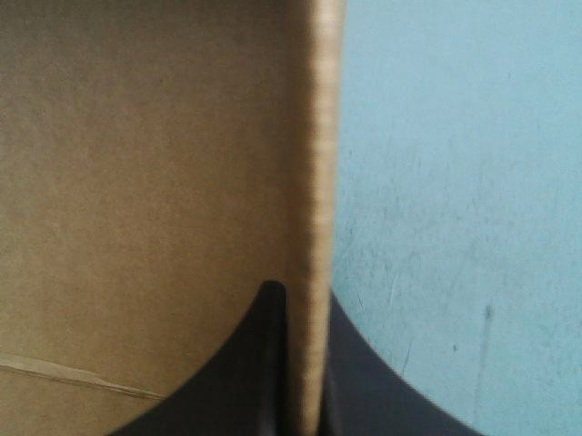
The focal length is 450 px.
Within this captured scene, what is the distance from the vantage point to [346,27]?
1.383 ft

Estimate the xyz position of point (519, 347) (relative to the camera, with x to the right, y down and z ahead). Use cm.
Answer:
(16.8, 11.0, 33.2)

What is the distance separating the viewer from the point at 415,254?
1.165 feet

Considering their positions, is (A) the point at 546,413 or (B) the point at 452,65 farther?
(B) the point at 452,65

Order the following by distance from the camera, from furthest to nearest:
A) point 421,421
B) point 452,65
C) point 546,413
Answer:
1. point 452,65
2. point 546,413
3. point 421,421

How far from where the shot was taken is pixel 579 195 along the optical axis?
36.5cm

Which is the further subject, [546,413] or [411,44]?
[411,44]

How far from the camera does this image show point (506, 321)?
0.34 metres

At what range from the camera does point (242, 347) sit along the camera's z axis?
86 mm

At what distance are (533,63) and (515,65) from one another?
0.65 inches

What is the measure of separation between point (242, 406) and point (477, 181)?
349mm

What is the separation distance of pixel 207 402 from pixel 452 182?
0.34 meters

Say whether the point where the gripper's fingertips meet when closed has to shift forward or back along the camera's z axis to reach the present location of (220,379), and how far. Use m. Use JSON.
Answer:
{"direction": "back", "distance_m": 0.048}

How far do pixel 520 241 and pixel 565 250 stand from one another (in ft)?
0.11

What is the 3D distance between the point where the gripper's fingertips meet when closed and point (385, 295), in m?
0.24

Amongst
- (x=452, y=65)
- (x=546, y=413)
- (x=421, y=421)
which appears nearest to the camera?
(x=421, y=421)

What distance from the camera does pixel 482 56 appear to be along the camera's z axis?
0.41 meters

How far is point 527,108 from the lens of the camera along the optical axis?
39.2cm

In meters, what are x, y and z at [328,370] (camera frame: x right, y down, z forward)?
(0.007, 0.030, 0.079)

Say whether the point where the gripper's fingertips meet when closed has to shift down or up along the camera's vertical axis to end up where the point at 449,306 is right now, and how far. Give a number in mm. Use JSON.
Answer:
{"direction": "down", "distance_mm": 51}

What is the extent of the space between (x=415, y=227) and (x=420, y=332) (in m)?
0.08

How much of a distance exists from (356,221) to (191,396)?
30.4 cm

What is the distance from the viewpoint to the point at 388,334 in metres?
0.34

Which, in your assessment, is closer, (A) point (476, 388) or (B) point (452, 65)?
(A) point (476, 388)

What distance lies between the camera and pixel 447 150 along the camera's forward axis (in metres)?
0.38

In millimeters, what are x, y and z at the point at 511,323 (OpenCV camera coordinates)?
(165, 94, 337)

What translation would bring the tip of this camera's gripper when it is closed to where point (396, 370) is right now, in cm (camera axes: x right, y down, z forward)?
(7.6, 9.5, 20.8)
